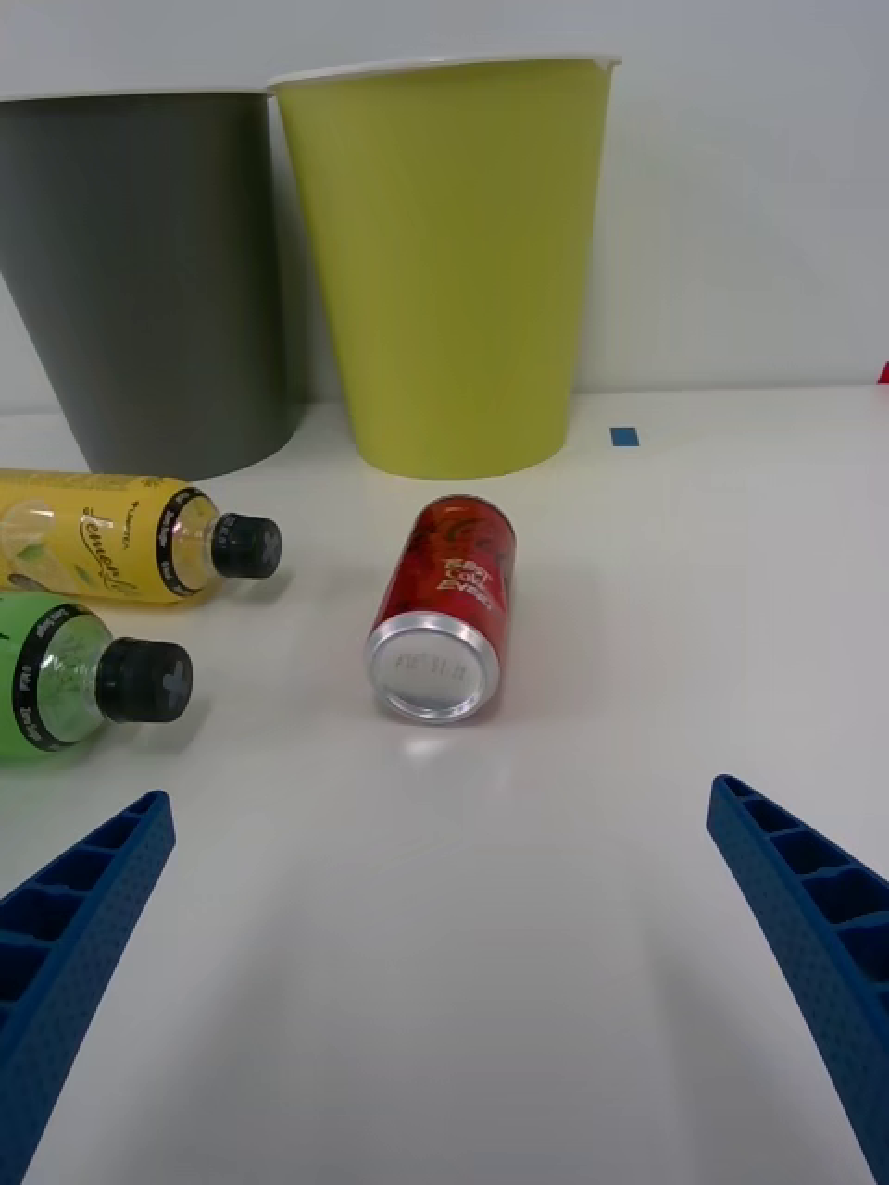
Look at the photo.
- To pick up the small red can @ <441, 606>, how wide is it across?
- 5.0 cm.
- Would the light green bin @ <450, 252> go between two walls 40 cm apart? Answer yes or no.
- Yes.
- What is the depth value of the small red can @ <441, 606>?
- 26.7 cm.
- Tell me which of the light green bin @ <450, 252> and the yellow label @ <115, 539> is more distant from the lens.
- The light green bin.
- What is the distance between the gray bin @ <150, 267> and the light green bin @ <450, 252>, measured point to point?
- 17.9 cm.
